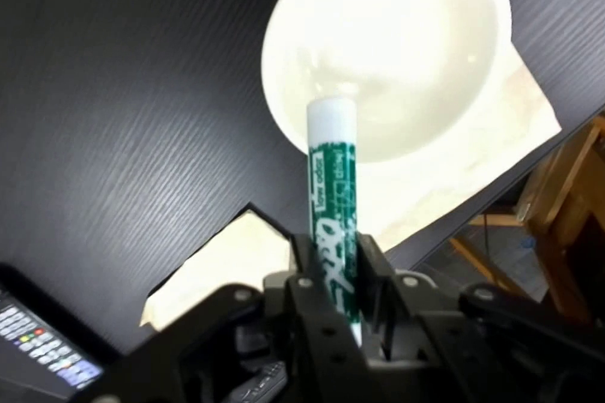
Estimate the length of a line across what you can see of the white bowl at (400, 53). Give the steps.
Real size ≈ 13.5 cm
Edges: (262, 80), (500, 80)
Size in pixels = 500 - 262 = 238 px
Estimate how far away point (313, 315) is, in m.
0.10
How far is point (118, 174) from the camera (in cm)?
33.9
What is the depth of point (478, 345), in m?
0.09
